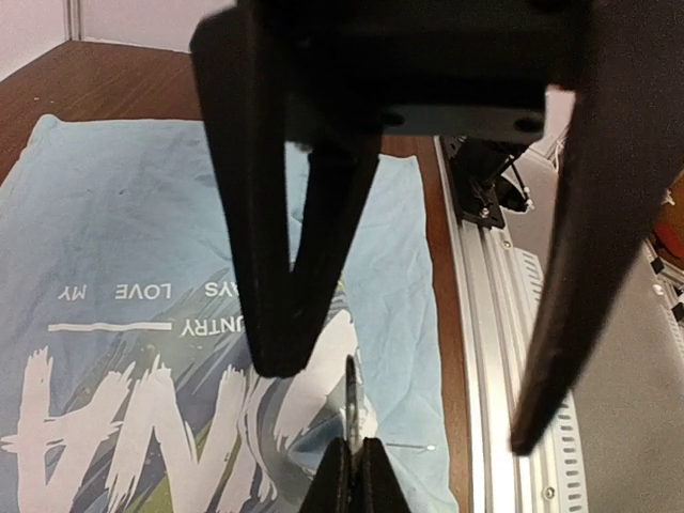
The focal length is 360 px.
The distance from the camera to the spot at x=444, y=289 is 32.8 centimetres.
When the spot at x=304, y=80 and the spot at x=478, y=290 are compared by distance to the camera, the closer is the spot at x=304, y=80.
Relative to the camera, the spot at x=538, y=188 sits at a depth of 53.2 centimetres.
The distance between the lens and the spot at x=295, y=288 is 8.7 centimetres.
